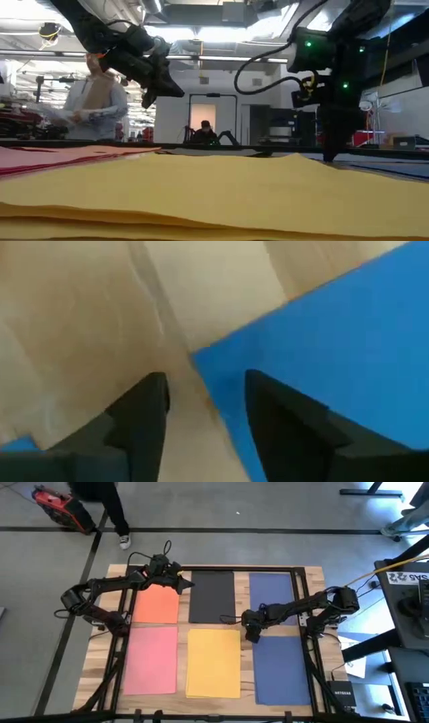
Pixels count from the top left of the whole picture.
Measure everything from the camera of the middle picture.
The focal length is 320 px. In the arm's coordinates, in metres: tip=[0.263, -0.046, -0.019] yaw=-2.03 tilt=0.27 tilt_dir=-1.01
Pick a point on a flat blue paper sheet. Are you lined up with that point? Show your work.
Flat blue paper sheet: pixel (374, 327)
Where the gripper would land: (207, 389)
Error right in the image ≈ 0.057 m
Error up in the image ≈ 0.023 m
Image right, in the arm's axes = (cos(yaw), sin(yaw)) = (cos(-2.03), sin(-2.03)) = (-0.443, -0.896)
Image up, in the arm's axes = (-sin(yaw), cos(yaw)) = (0.896, -0.443)
Move = error right * image right + error up * image up = 0.057 * (-0.443, -0.896) + 0.023 * (0.896, -0.443) = (-0.005, -0.061) m
Goal = tip + move = (0.263, -0.046) + (-0.005, -0.061) = (0.258, -0.107) m
Distance to move = sqrt((-0.005)^2 + (-0.061)^2) = 0.061 m
Lined up (within 0.02 m)? 0.061 >= 0.02, so no
